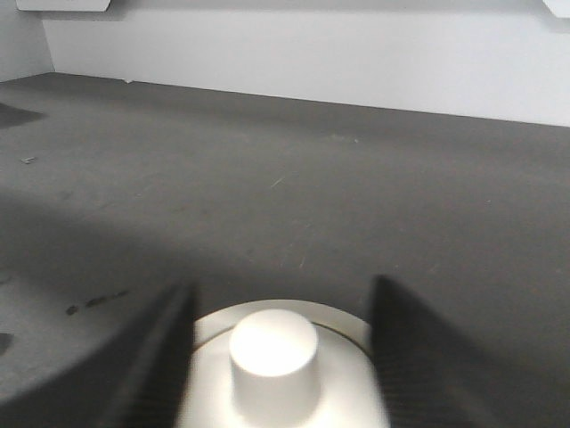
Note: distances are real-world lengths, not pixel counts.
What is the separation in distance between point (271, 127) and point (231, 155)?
10.6 centimetres

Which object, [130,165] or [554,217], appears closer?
[554,217]

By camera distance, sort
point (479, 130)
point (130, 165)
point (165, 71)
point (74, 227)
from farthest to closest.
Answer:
point (165, 71)
point (479, 130)
point (130, 165)
point (74, 227)

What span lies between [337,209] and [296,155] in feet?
0.44

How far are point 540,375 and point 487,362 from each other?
0.587 ft

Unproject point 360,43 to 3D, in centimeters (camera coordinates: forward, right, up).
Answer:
(63.6, 10.9, 22.6)

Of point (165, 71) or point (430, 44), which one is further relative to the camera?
point (165, 71)

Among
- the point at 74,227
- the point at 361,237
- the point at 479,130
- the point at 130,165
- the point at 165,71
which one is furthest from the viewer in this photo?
the point at 165,71

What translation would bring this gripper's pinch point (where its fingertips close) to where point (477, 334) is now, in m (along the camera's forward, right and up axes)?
(0.128, 0.108, -0.046)

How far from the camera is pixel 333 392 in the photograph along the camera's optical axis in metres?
0.12

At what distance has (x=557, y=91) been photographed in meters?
0.55

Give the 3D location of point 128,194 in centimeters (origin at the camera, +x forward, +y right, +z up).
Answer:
(42.2, -15.0, 0.5)

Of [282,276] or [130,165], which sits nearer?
[282,276]

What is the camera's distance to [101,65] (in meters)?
0.92

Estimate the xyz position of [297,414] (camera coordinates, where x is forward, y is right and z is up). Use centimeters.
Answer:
(11.3, 0.3, -5.5)

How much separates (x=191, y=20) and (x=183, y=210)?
1.625 feet

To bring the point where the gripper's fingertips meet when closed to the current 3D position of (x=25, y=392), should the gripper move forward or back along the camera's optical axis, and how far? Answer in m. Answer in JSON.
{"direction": "forward", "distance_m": 0.097}

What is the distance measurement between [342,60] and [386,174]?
28.2 cm

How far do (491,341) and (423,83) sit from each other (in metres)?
0.45

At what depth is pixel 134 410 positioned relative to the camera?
0.07 metres

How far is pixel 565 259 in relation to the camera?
1.016 feet

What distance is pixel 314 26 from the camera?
658 millimetres

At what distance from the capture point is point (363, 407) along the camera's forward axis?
4.70 inches

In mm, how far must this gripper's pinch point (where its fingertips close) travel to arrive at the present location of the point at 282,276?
180

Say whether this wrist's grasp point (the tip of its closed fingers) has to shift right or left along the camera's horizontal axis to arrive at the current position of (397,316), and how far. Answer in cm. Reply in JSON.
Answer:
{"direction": "right", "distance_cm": 2.5}

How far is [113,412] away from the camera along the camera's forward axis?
0.200ft

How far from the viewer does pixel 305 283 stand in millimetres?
293
